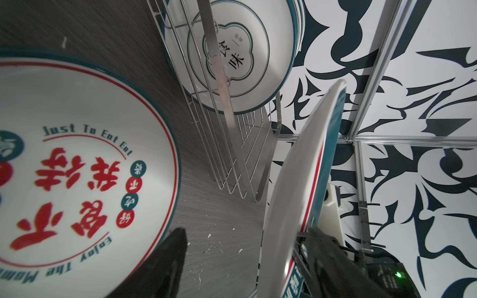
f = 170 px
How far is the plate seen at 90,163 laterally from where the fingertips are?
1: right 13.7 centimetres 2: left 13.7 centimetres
2
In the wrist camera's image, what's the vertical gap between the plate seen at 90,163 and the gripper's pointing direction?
up 0.6 centimetres
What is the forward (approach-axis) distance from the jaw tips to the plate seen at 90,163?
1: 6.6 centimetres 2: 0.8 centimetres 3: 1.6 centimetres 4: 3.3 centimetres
1
